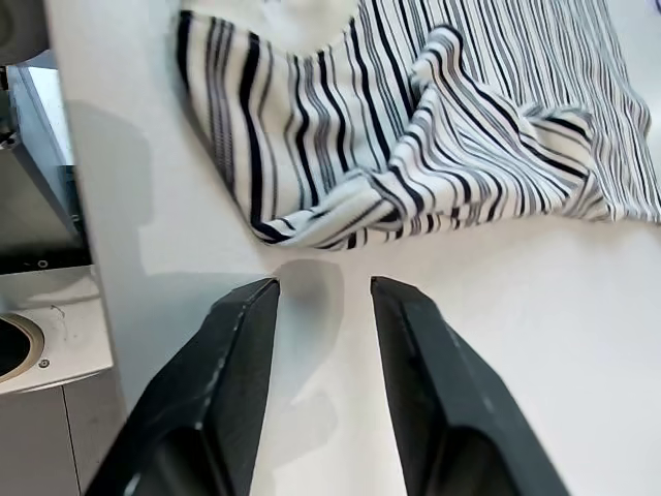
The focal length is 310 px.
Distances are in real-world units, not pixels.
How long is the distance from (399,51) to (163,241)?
4.96 inches

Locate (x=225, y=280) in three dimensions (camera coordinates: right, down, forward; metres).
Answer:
(-0.032, 0.004, 0.096)

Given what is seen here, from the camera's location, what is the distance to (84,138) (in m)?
0.083

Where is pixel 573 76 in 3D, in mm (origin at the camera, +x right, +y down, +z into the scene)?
(197, -152, 250)

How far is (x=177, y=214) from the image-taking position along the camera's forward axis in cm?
9.2

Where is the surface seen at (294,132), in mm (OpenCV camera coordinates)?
(-11, -45, 105)

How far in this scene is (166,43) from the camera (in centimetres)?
9.3

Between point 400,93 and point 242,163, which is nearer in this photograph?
point 242,163

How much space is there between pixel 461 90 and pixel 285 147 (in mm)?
106

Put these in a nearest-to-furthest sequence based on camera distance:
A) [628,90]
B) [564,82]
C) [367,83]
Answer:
[367,83] → [564,82] → [628,90]

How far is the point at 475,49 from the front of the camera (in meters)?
0.173

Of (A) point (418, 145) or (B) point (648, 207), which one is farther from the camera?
(B) point (648, 207)

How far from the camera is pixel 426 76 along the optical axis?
0.138 metres

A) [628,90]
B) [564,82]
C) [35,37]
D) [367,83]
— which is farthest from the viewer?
[628,90]

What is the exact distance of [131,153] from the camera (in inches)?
3.45

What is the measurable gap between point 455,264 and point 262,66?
0.114 metres

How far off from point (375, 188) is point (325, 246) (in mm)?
26

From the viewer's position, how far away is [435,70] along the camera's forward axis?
14.2cm

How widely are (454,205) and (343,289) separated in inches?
2.33

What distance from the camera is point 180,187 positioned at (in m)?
0.092

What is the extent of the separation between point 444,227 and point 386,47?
0.267 feet

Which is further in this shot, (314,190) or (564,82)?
(564,82)

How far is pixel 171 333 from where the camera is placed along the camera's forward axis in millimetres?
88
